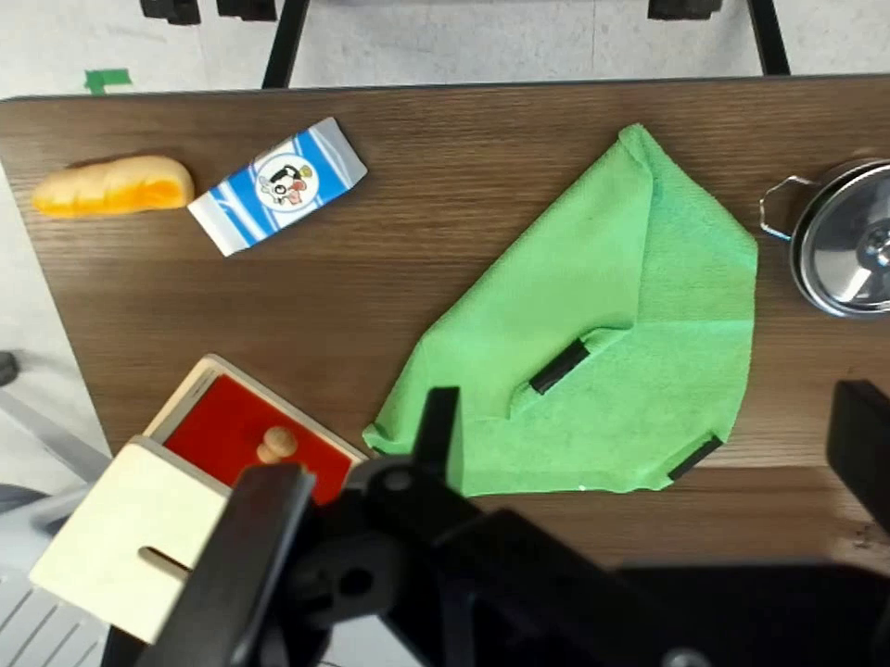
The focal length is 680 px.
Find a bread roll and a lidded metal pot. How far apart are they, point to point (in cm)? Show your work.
Bread roll: pixel (114, 186), depth ≈ 41.6 cm
Lidded metal pot: pixel (886, 242), depth ≈ 41.0 cm
Difference in the image plane ≈ 47.0 cm
Depth difference = 41.6 − 41.0 = 0.6 cm
Distance = √(difference in the image plane² + depth difference²) = √(47.0² + 0.6²) = 47.0 cm
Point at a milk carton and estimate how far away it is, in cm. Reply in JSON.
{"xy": [279, 186], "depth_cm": 39.4}
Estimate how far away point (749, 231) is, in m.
0.441
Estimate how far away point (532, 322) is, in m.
0.472
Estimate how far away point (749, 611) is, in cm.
8.9
